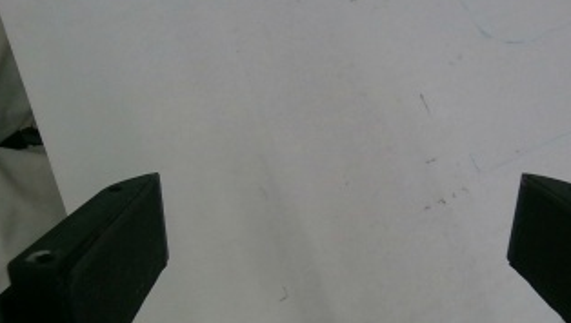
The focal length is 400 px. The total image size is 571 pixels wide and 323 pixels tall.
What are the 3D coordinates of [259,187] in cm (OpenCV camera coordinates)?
(-1.6, 1.7, 25.0)

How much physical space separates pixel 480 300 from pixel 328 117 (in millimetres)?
152

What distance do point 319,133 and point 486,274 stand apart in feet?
0.462

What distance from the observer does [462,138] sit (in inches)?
10.41

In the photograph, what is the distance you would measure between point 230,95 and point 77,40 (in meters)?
0.106

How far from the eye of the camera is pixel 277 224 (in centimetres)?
24.6

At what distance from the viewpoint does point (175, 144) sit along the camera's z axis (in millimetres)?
253

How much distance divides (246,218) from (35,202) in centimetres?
22.4

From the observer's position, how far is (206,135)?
25.6 cm

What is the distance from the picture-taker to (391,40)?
277 millimetres

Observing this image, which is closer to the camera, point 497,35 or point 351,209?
point 351,209

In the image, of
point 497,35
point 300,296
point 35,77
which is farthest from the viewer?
point 497,35

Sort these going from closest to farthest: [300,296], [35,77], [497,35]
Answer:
1. [300,296]
2. [35,77]
3. [497,35]

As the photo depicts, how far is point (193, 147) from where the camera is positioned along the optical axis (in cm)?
25.3

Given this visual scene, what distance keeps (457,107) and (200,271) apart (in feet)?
0.659

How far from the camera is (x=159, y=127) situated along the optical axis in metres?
0.255

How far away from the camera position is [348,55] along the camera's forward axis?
27.2 cm

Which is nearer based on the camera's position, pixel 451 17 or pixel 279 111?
pixel 279 111

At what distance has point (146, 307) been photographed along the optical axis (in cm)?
23.2

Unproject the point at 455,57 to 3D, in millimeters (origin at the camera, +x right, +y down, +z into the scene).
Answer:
(121, -74, 277)

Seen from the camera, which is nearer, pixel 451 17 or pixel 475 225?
pixel 475 225

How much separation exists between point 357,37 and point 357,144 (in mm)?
77

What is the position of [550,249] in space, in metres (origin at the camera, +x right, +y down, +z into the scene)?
(0.056, 0.019, 0.081)
